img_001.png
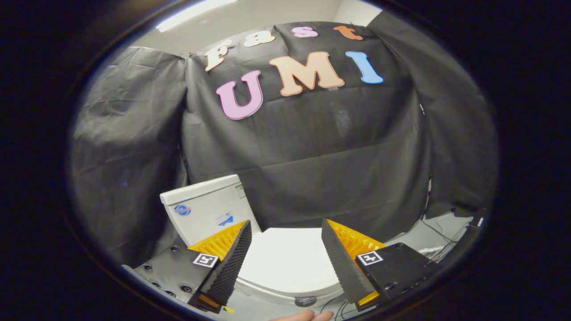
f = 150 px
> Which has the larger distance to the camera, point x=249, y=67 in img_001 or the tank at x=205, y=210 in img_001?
point x=249, y=67 in img_001
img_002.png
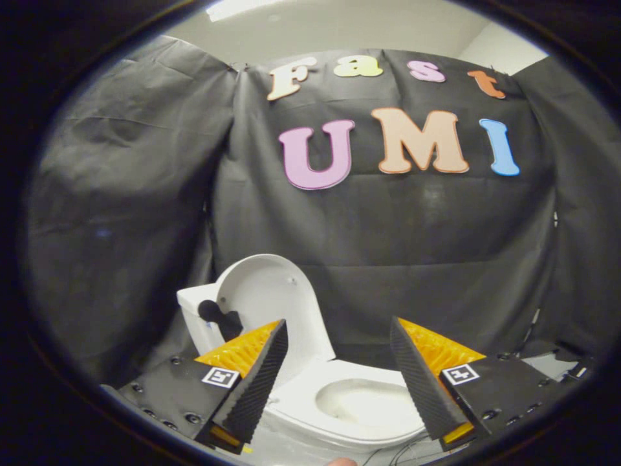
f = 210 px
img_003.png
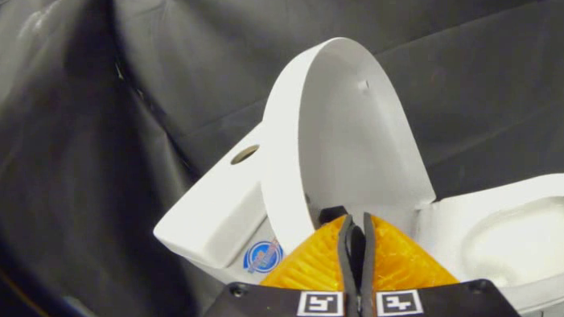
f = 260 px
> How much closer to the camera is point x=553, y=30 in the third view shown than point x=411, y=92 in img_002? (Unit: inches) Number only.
9.8
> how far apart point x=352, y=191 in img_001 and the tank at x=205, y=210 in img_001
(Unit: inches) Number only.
26.5
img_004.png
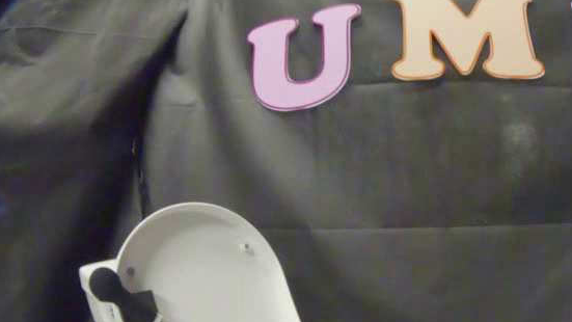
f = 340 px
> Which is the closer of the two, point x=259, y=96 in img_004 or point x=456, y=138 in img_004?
point x=456, y=138 in img_004
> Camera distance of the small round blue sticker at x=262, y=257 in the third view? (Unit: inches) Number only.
9.5
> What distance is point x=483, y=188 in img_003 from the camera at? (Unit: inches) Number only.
25.8
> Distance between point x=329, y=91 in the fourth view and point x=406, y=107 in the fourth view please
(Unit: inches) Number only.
7.2
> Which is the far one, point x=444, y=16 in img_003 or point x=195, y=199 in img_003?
point x=444, y=16 in img_003
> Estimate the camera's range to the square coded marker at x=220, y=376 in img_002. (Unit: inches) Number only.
2.6
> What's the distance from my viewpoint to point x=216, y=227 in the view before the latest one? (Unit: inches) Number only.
8.4
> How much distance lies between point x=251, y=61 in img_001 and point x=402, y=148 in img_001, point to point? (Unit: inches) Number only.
41.3
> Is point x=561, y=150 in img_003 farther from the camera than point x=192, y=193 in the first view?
yes
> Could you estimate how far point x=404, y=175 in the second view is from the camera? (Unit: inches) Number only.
25.8
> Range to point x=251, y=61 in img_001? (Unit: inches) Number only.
24.6
